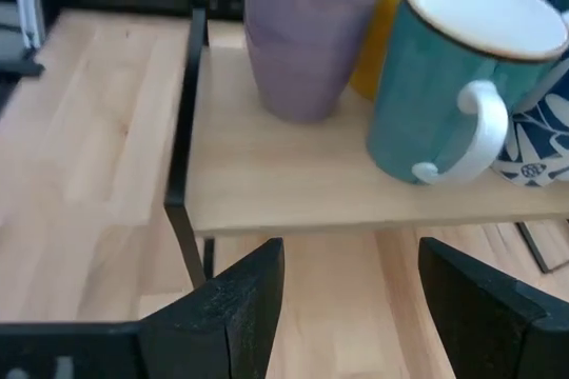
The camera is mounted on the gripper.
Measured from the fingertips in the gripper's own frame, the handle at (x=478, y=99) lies 2.7 inches right, 1.5 inches up and 3.2 inches forward.
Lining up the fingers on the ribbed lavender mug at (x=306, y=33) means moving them 0.9 inches left and 2.9 inches up.
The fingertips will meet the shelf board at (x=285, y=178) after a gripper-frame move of 1.5 inches left, 0.9 inches down and 5.5 inches forward.
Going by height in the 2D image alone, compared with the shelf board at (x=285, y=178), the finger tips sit lower.
